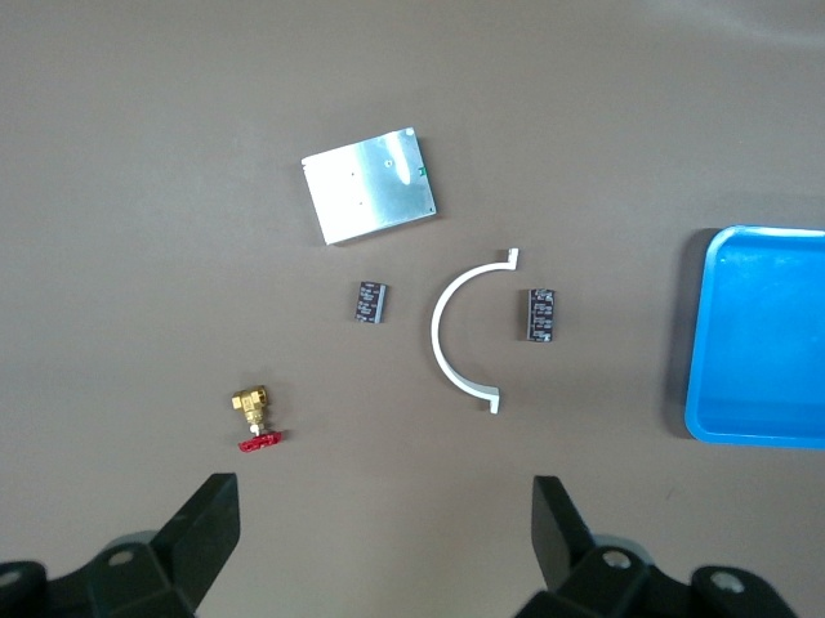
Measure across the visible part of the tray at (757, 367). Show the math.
Actual size: about 26.2 cm
Opposite edges: (754, 445), (765, 227)
Size in the image = sqrt((765 - 754)^2 + (445 - 227)^2) = 218 px
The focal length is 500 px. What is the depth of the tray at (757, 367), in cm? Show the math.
Distance = focal length * actual size / size in the image = 500 * 26.2 / 218 = 60.1 cm
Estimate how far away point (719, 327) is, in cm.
61.2
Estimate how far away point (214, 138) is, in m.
0.589
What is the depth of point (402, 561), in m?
0.657
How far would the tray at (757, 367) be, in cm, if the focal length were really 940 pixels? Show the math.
Distance = focal length * actual size / size in the image = 940 * 26.2 / 218 = 113.0 cm
